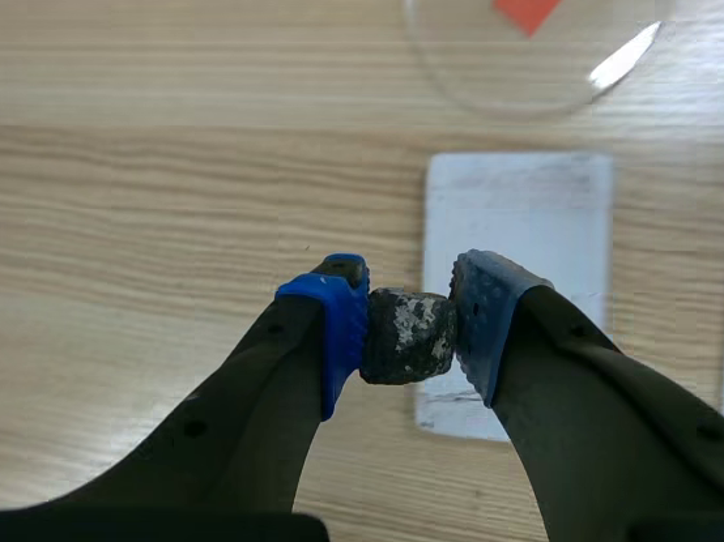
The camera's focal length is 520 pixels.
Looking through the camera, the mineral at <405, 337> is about 126 millimetres away.
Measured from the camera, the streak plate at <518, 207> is 172 millimetres away.
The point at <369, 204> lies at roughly 199 millimetres from the camera.
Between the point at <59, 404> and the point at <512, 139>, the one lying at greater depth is the point at <59, 404>.
